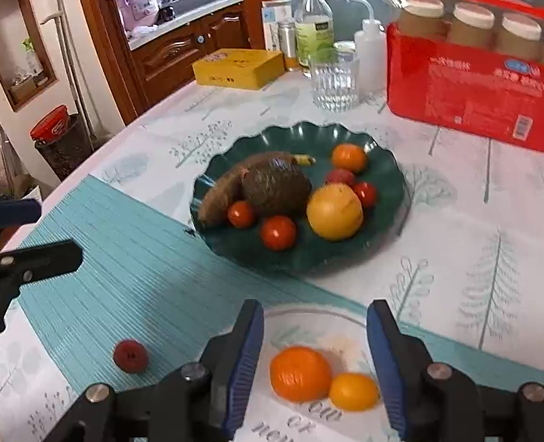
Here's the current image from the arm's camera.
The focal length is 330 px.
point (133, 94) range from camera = 125 cm
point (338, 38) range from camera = 60 cm
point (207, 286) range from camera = 32 cm
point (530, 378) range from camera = 19 cm
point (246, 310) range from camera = 11 cm
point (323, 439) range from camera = 21 cm
